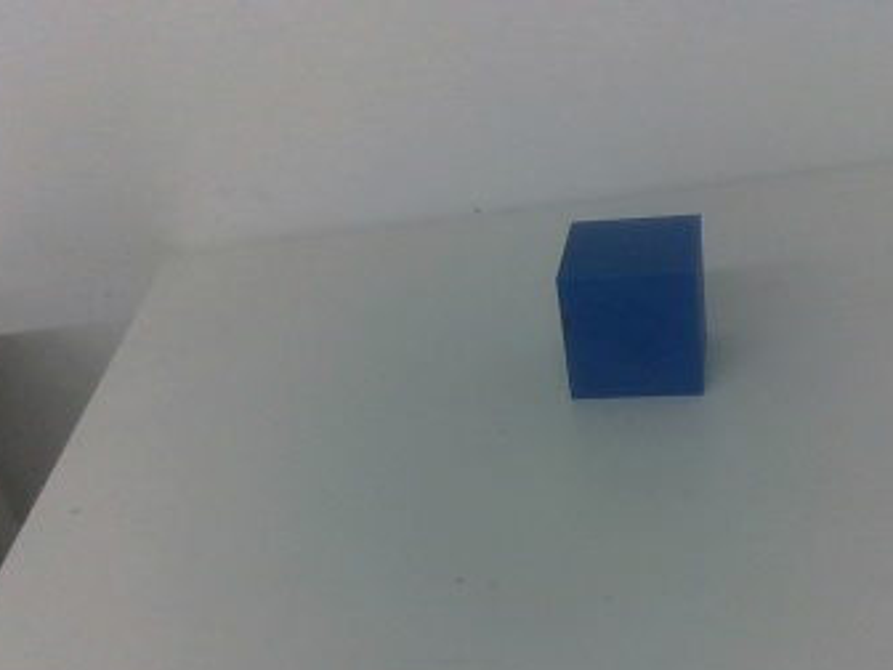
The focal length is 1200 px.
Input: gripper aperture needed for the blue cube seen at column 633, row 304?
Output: Approximately 4.9 cm.
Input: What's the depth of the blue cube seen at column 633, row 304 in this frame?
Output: Approximately 40.9 cm.
